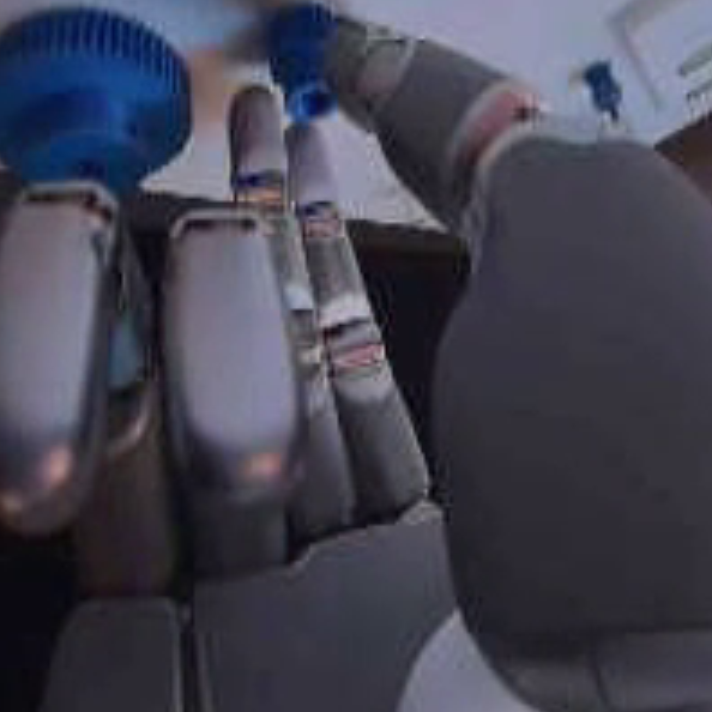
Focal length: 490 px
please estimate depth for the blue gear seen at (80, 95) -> About 4.0 in.
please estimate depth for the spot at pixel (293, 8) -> About 4.3 in.
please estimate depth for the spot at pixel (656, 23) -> About 5.2 in.
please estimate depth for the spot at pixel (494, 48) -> About 5.7 in.
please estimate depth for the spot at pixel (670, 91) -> About 7.2 in.
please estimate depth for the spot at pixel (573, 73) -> About 6.7 in.
